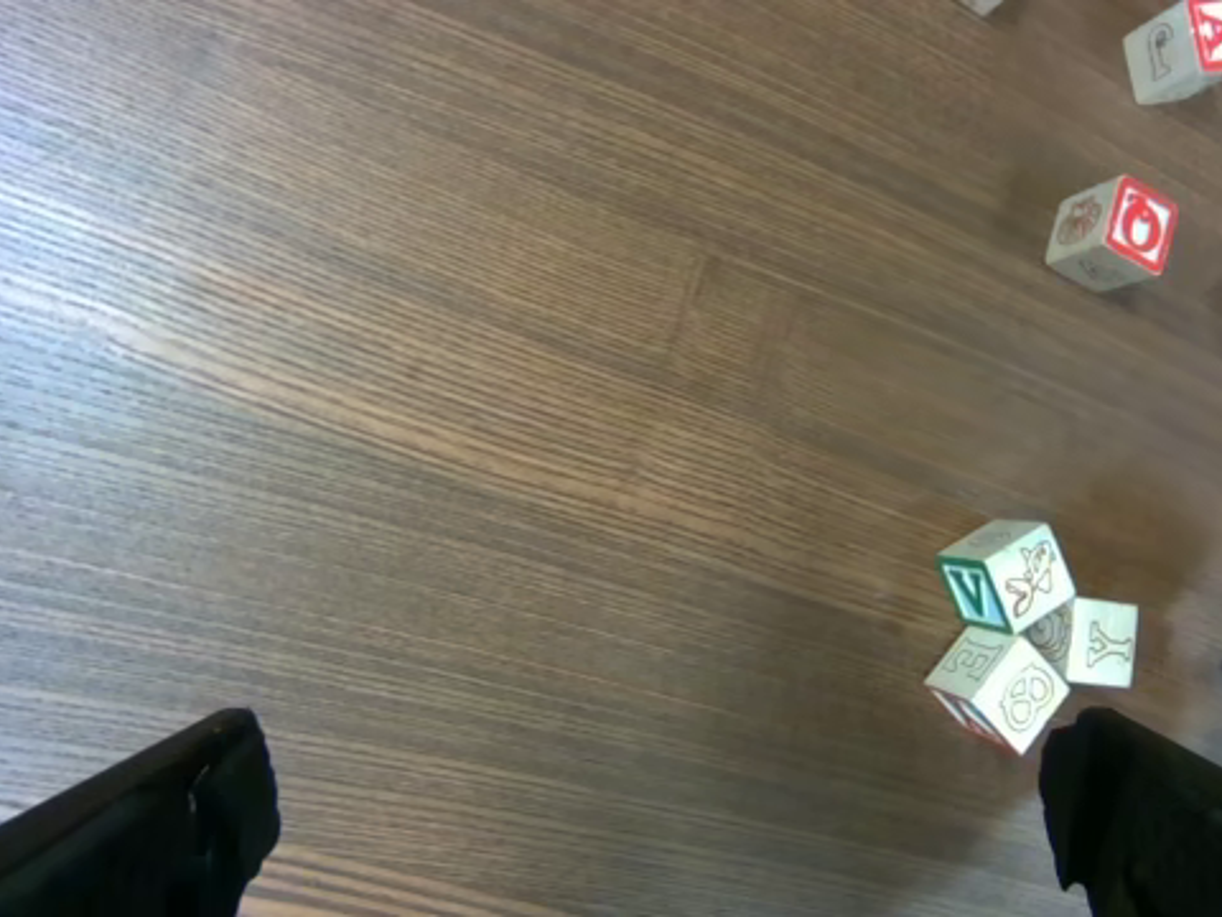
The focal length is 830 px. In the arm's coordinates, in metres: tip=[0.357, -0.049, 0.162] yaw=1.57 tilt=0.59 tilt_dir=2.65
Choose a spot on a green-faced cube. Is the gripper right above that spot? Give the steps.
Green-faced cube: pixel (1006, 574)
Spot straight below the gripper: (502, 598)
Error right in the image ≈ 0.167 m
Error up in the image ≈ 0.006 m
Image right, in the arm's axes = (cos(yaw), sin(yaw)) = (cos(1.57), sin(1.57)) = (0.001, 1.000)
Image up, in the arm's axes = (-sin(yaw), cos(yaw)) = (-1.000, 0.001)
Move = error right × image right + error up × image up = 0.167 × (0.001, 1.000) + 0.006 × (-1.000, 0.001) = (-0.006, 0.167) m
Target = tip + move = (0.357, -0.049) + (-0.006, 0.167) = (0.351, 0.118) m
Distance to move = √((-0.006)² + 0.167²) = 0.167 m
Lined up (within 0.02 m)? 0.167 ≥ 0.02, so no
